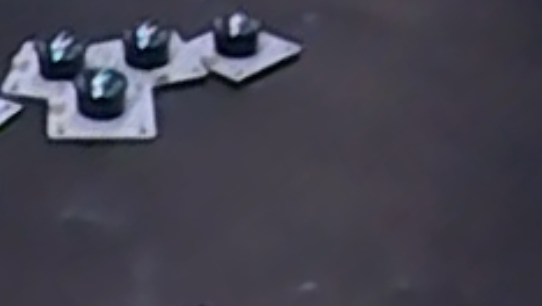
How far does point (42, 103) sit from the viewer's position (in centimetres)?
60.4

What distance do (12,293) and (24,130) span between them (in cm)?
10.3

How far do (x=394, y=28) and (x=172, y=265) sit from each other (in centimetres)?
22.1

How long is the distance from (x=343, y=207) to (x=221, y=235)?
0.168 ft

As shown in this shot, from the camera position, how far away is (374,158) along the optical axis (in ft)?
1.960

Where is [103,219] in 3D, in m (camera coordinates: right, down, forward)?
(-0.064, 0.025, 0.547)

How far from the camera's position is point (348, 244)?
53.7 centimetres

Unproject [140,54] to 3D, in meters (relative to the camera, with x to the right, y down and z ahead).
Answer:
(-0.058, -0.044, 0.637)

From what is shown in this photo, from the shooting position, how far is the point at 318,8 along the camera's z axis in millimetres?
707

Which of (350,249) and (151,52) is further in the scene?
(151,52)

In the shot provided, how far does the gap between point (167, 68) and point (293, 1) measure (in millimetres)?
104

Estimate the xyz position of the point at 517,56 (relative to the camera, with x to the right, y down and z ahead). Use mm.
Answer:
(116, -46, 693)

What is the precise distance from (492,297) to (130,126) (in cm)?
16.5

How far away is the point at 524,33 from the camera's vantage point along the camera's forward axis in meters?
0.711

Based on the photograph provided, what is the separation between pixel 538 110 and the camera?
2.135 ft

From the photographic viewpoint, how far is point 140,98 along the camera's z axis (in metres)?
0.612

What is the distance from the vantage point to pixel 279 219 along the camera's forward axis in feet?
1.825

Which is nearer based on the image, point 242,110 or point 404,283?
point 404,283

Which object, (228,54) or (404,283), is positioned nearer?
(404,283)

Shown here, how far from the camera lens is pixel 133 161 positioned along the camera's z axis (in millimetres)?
581

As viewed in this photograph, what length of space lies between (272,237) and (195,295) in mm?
51
